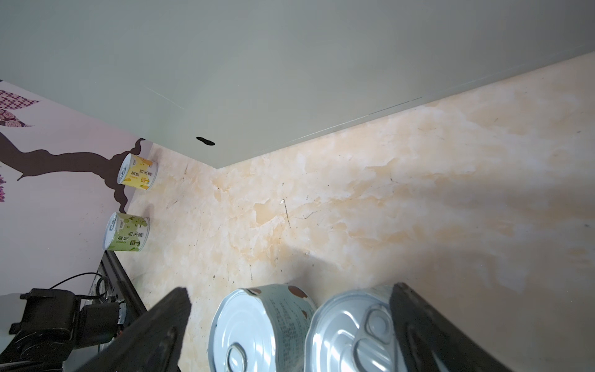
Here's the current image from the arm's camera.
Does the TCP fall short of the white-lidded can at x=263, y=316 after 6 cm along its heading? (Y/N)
N

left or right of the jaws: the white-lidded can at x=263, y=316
Left

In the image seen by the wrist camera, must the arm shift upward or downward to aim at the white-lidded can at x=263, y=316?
Down

